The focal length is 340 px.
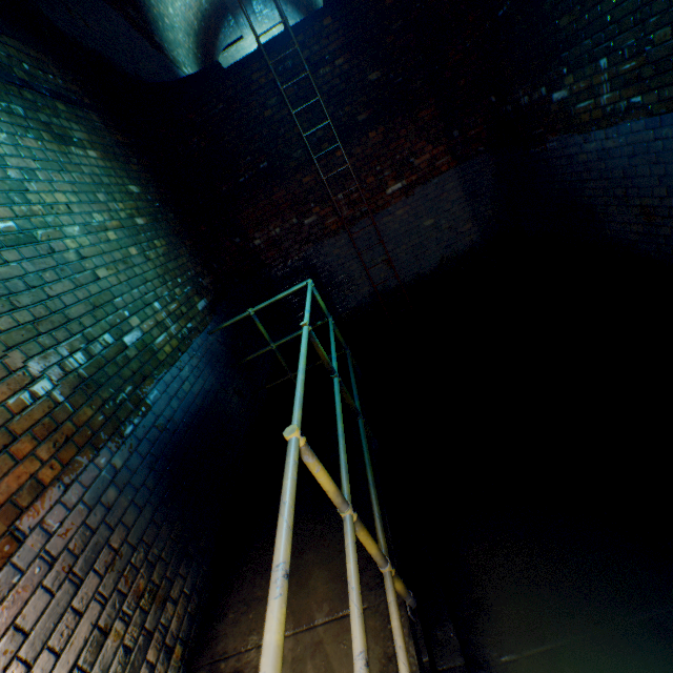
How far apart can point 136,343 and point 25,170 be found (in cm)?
151

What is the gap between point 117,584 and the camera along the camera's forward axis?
1856mm

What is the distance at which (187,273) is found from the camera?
425 centimetres

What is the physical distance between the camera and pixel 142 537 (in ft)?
6.94

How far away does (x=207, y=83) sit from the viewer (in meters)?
4.79

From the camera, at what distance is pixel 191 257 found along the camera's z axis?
4.58 meters

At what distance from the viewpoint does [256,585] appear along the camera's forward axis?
231cm

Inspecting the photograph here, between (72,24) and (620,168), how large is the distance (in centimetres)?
672

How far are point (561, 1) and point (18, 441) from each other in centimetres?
519

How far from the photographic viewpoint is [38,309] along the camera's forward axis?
2156 mm

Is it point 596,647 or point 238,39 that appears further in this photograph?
point 238,39

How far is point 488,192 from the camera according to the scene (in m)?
5.39

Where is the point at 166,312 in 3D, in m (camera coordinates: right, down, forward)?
(-1.74, -0.24, 3.45)

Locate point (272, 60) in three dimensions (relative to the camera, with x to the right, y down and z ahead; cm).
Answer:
(-90, -388, 473)

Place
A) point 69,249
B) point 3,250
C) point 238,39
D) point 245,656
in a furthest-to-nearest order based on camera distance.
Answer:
point 238,39 > point 69,249 > point 3,250 > point 245,656

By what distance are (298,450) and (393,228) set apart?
5.08 m

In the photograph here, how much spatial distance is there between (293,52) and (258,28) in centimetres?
1325

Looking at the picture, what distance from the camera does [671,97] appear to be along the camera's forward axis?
8.25 feet

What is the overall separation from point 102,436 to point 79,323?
2.77 ft

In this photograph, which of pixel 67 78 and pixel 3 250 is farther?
pixel 67 78

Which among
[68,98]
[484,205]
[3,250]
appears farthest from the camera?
[484,205]

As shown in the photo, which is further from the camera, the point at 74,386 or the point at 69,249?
the point at 69,249

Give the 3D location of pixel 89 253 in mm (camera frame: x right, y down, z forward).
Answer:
(-2058, -689, 2809)
